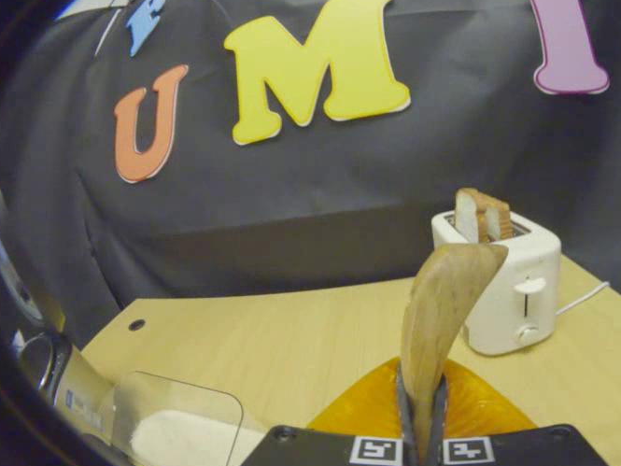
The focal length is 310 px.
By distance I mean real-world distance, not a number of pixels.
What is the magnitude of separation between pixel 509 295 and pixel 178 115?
0.774m

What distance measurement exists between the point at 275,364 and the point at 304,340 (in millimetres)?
69

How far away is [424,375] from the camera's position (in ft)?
0.312

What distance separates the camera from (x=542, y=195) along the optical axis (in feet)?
1.362

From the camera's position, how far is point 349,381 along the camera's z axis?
33.8 cm

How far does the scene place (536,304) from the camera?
10.33 inches

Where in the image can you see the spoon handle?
(440, 307)

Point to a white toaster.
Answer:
(511, 293)

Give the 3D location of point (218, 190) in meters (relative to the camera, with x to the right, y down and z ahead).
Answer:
(-0.203, -0.103, 0.640)

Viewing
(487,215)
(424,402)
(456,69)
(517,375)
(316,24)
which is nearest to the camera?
(424,402)

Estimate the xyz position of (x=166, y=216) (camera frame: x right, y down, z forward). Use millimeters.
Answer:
(-376, -51, 720)

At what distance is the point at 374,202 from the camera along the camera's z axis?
523 millimetres

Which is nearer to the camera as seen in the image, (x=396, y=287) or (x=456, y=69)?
(x=456, y=69)

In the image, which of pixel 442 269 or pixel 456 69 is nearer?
pixel 442 269

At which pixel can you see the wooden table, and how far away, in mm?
(270, 340), 479 mm

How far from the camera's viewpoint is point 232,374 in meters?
0.410

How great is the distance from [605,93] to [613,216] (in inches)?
10.50

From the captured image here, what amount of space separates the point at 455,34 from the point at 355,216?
1.338ft

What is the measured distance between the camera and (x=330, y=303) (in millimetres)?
550

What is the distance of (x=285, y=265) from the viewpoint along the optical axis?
0.638m
